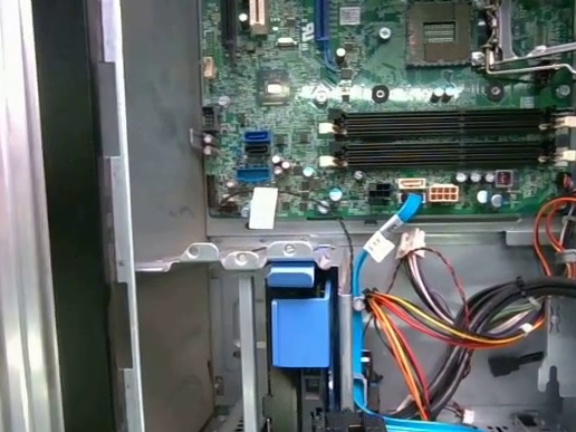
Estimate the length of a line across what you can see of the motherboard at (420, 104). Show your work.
Actual span ≈ 24.6 cm
Endpoints: (202, 104), (572, 104)
Span in pixels = 572 - 202 = 370 px
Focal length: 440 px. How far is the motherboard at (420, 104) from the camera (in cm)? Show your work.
Distance = focal length · actual span / span in pixels = 440 · 24.6 / 370 = 29.3 cm
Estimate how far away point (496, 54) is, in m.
0.28
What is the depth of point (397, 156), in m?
0.29
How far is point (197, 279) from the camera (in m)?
0.30
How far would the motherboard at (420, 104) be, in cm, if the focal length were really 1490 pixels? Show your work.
Distance = focal length · actual span / span in pixels = 1490 · 24.6 / 370 = 99.1 cm
